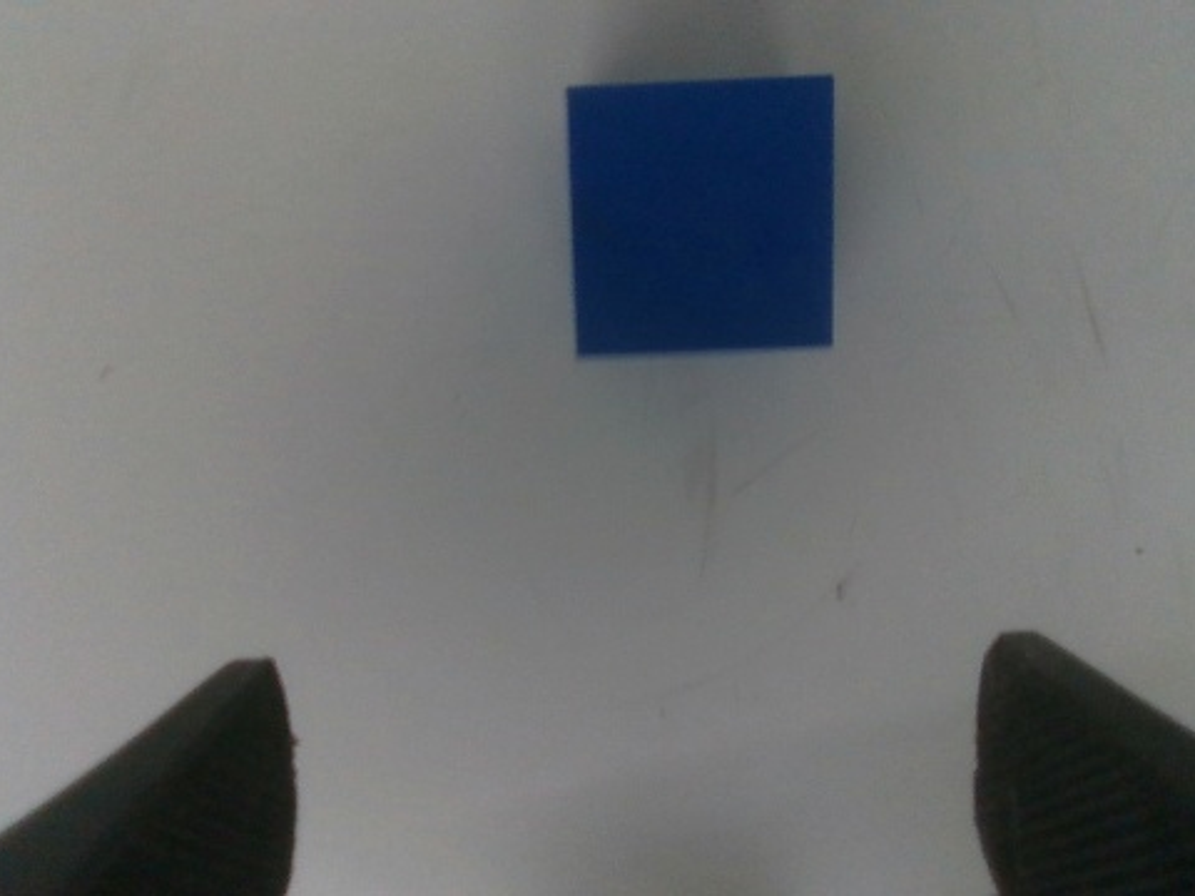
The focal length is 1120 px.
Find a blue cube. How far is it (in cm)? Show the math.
Position in the image: (698, 153)
Edges: (699, 83), (709, 349)
Size in pixels = sqrt((709 - 699)^2 + (349 - 83)^2) = 266 px
Actual size ≈ 4.6 cm
Distance = focal length * actual size / size in pixels = 1120 * 4.6 / 266 = 19.4 cm
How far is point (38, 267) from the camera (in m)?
0.252
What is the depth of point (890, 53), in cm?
24.2
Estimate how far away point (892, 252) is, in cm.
24.9
